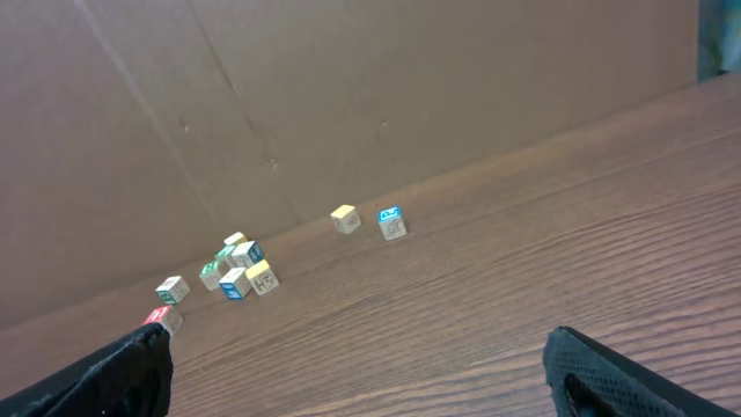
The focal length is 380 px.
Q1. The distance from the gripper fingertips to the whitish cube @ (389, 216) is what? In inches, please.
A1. around 15.8 inches

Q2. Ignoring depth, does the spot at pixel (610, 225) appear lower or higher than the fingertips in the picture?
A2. higher

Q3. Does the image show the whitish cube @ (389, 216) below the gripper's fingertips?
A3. no

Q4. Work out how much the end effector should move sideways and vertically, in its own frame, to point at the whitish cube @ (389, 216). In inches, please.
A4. right by 1.0 inches, down by 5.7 inches

